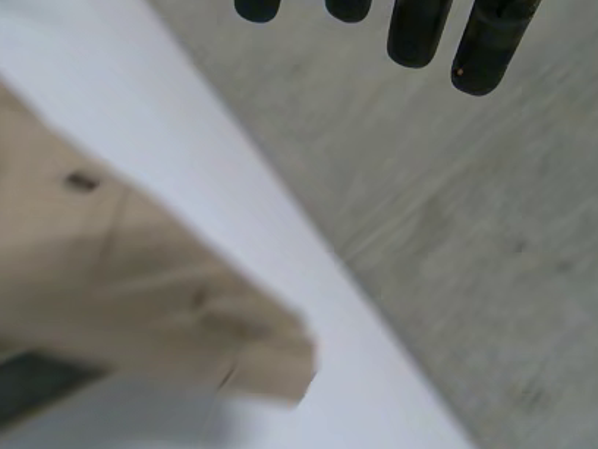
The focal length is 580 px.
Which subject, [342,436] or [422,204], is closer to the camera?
[342,436]

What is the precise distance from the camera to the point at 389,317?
24.11 inches

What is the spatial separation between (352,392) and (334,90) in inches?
13.37

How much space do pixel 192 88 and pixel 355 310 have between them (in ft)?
1.069

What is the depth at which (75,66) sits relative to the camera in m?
0.494

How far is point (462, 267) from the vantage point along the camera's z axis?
58.2 cm

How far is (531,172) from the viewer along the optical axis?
557mm

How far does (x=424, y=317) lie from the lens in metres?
0.597

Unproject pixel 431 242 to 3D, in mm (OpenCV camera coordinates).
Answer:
(131, 18, 596)

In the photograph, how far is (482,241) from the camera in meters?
0.574

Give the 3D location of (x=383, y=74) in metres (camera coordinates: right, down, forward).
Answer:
(0.088, -0.160, 0.628)

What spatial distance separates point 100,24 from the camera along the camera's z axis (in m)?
0.599

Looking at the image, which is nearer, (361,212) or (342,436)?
(342,436)

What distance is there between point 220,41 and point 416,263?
1.218ft

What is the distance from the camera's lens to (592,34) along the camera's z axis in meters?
0.539

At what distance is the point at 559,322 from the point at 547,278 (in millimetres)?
40
